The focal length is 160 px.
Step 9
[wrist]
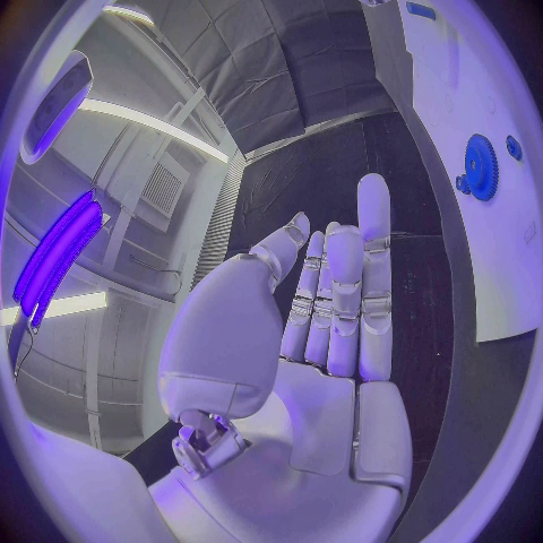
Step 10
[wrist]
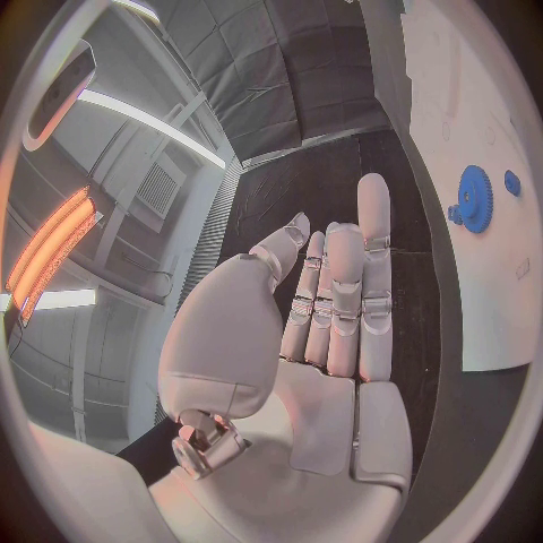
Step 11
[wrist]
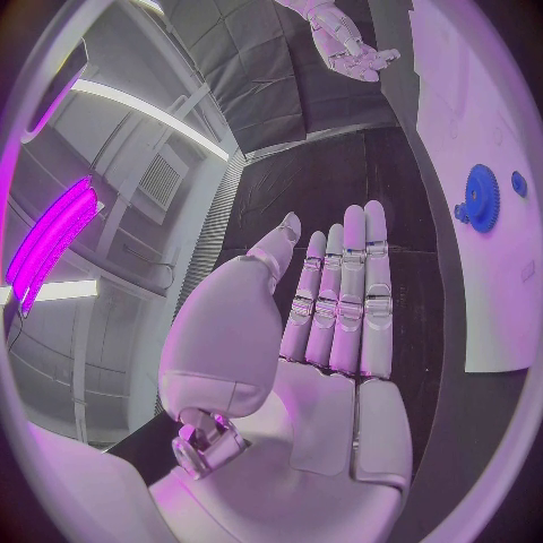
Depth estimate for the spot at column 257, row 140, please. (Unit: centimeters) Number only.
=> 120
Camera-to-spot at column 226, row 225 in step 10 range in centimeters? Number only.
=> 122
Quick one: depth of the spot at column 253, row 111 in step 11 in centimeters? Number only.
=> 96
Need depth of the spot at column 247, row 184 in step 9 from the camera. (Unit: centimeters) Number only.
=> 126
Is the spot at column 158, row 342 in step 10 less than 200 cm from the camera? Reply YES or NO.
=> YES
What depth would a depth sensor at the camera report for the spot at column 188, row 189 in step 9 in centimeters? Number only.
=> 184
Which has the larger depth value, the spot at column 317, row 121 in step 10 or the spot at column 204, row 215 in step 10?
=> spot at column 204, row 215 in step 10
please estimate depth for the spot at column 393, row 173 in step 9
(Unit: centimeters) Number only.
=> 63
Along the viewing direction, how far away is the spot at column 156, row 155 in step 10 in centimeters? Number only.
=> 116
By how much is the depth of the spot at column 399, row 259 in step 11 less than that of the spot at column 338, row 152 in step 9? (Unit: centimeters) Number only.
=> 26
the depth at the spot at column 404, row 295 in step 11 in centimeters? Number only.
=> 53
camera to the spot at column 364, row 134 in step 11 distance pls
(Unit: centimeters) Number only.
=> 83
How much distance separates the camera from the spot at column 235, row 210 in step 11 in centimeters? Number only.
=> 120
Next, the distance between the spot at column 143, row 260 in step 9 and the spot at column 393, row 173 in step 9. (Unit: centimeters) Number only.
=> 238
